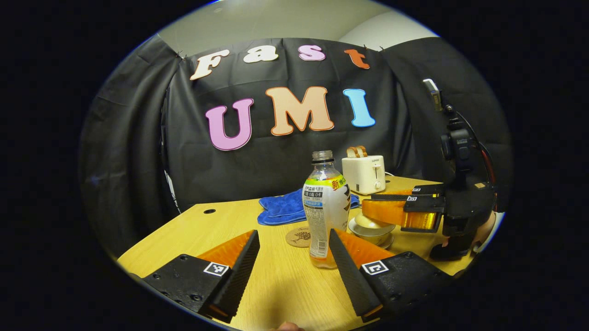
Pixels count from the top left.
- distance from camera to the spot at (359, 242): 104 millimetres.
- point-to-point distance the spot at (263, 187)–the spot at (199, 193): 359 millimetres.
- the spot at (352, 138) camera range: 783 millimetres.
- the spot at (376, 137) depth from viewpoint: 770 millimetres.
